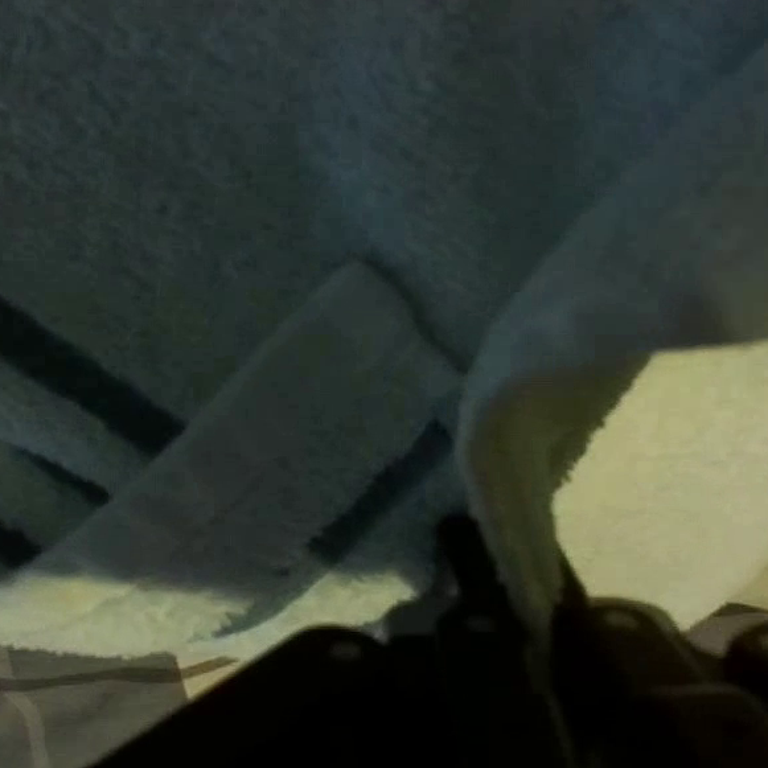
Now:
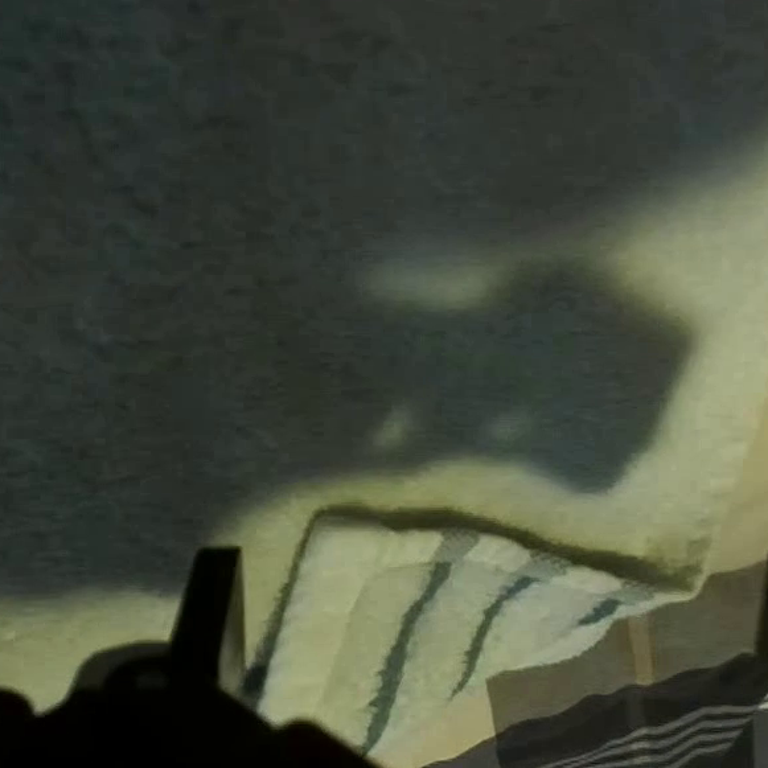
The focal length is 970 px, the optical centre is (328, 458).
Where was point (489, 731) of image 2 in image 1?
hidden
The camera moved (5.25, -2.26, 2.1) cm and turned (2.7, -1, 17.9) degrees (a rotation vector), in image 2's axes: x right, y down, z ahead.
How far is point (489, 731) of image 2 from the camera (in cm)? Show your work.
In image 1: hidden, so can't triangulate
Depth ≈ 46.8 cm
